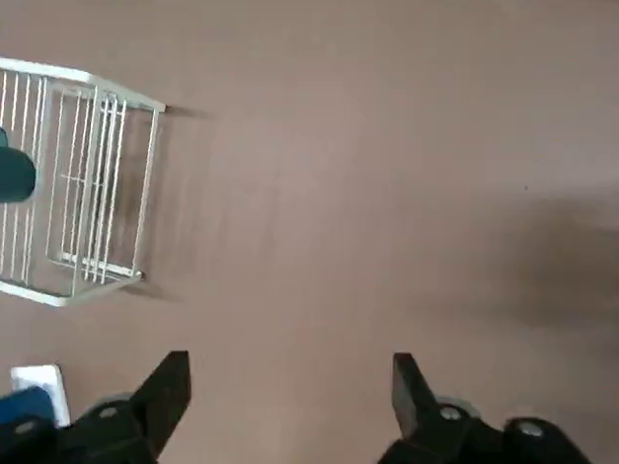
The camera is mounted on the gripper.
Operator: I'd like the distance from the camera to the spot at (602, 62). Report lengths in metres.
Robot: around 0.53 metres
Operator: Depth reading at the spot at (228, 197)? Report lengths in metres.
Robot: around 0.65 metres
Operator: distance the spot at (602, 62) and the spot at (478, 45)
Report lengths in metres.
Robot: around 0.17 metres
